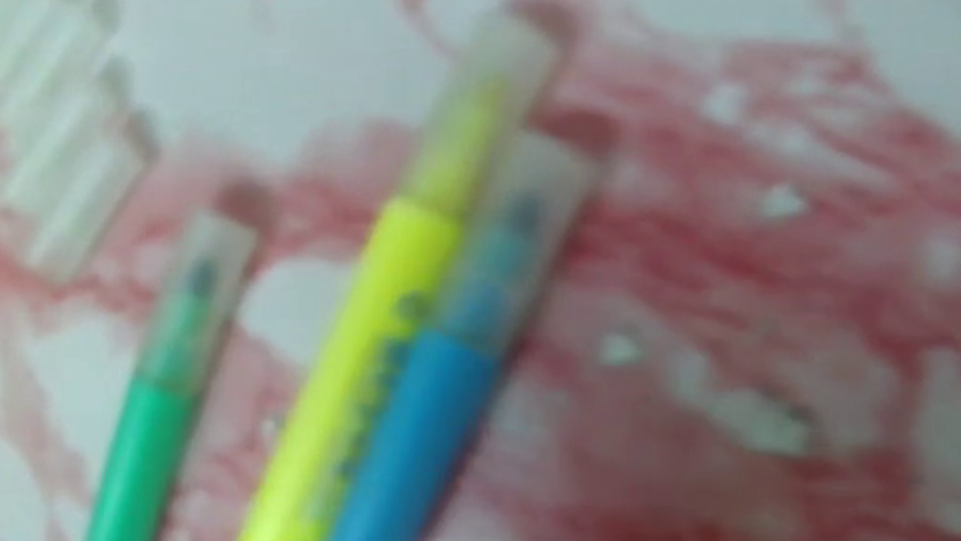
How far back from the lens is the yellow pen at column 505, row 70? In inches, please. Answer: 5.2 inches
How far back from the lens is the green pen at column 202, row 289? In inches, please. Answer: 5.6 inches
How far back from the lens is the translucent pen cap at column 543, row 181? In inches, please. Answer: 5.0 inches
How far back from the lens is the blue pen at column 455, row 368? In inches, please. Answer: 4.9 inches
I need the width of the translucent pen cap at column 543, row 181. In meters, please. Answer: 0.014 meters
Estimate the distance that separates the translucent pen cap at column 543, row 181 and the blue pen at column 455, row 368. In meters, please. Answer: 0.033 meters
